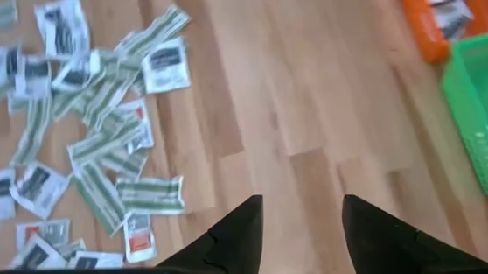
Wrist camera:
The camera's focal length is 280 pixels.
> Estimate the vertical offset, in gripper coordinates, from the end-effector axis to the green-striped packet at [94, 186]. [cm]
The up/down offset of the green-striped packet at [94, 186] from the tool axis, in the gripper's own frame, is 8.4 cm down.
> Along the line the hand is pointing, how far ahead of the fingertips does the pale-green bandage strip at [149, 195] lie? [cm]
Along the gripper's pointing direction, the pale-green bandage strip at [149, 195] lies ahead of the fingertips by 17.5 cm.
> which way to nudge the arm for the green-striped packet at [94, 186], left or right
Relative to the gripper, the green-striped packet at [94, 186] is on the left.
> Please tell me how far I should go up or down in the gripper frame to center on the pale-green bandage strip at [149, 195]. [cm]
In the end effector's frame, the vertical correction needed to align with the pale-green bandage strip at [149, 195] is 9.1 cm down.
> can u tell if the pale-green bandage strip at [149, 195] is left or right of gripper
The lateral correction needed for the pale-green bandage strip at [149, 195] is to the left.
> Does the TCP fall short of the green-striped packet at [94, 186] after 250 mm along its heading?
no
